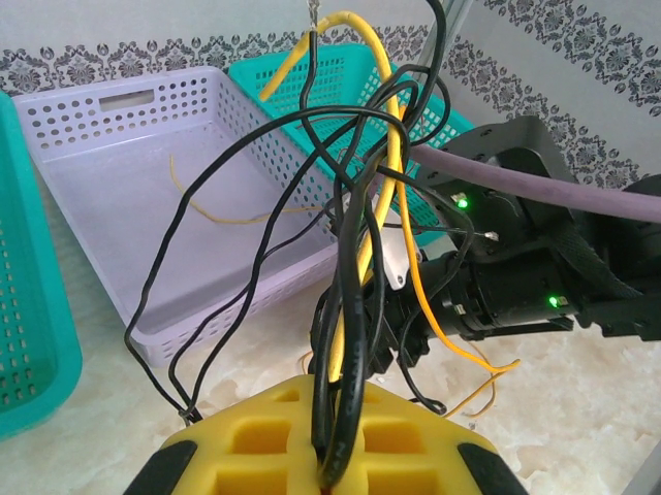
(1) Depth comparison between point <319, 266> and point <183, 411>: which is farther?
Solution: Point <319, 266>
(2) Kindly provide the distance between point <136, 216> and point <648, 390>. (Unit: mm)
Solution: About 641 millimetres
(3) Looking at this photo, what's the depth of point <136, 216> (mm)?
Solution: About 467 millimetres
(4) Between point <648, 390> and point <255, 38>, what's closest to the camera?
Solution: Point <648, 390>
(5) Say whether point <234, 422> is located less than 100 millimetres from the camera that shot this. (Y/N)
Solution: Y
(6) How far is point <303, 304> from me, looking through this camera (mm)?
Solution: About 450 millimetres
